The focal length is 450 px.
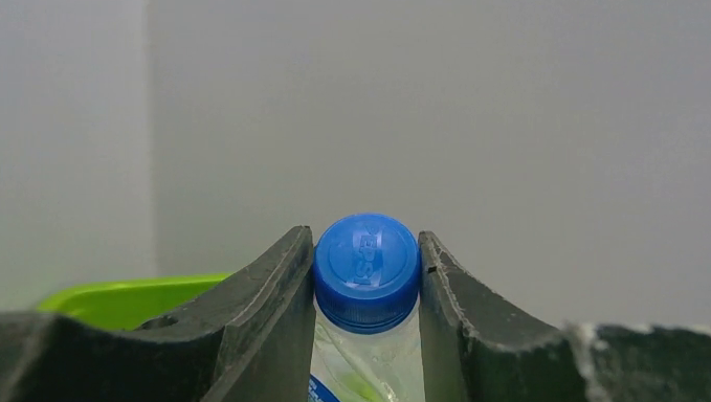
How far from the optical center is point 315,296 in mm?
128

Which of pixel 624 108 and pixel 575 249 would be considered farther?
pixel 575 249

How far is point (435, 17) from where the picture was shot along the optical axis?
0.560 metres

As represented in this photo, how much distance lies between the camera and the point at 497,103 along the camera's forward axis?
0.588m

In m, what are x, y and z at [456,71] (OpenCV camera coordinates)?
(0.132, -0.169, 0.579)

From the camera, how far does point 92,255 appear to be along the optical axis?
568 mm

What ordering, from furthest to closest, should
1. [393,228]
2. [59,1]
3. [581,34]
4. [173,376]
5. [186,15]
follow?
1. [186,15]
2. [581,34]
3. [59,1]
4. [393,228]
5. [173,376]

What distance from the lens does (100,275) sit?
589 mm

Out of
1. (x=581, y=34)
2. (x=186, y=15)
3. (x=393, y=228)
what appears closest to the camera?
(x=393, y=228)

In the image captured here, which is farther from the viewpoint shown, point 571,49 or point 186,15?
point 186,15

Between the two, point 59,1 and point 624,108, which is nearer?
point 59,1

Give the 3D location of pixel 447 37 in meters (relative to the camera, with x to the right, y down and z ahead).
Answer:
(0.119, -0.210, 0.567)

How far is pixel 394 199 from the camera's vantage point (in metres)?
0.654

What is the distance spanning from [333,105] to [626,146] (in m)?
0.397

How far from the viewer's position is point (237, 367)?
0.069 metres

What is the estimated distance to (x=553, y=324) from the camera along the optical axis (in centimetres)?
68.0

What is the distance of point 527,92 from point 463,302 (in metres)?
0.555

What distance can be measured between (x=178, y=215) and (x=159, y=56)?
23.0 centimetres

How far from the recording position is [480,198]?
63.8cm

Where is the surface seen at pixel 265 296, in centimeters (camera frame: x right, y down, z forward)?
(-1.7, 1.9, 9.1)

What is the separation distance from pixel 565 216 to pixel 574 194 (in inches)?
1.34

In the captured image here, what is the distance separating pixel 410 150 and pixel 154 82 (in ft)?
1.196

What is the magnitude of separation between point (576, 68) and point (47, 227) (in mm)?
636
